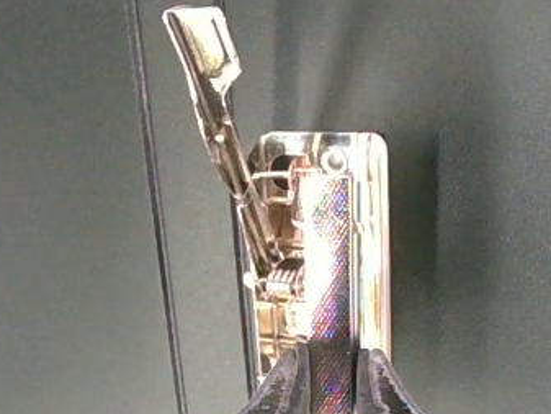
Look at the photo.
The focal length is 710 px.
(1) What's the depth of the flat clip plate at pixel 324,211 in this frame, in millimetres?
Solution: 148 millimetres
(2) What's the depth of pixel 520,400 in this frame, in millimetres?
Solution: 152 millimetres
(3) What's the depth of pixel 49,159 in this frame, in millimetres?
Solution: 182 millimetres
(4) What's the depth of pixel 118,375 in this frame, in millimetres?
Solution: 191 millimetres
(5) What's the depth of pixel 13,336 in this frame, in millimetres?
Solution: 201 millimetres
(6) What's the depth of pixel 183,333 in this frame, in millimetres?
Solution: 180 millimetres
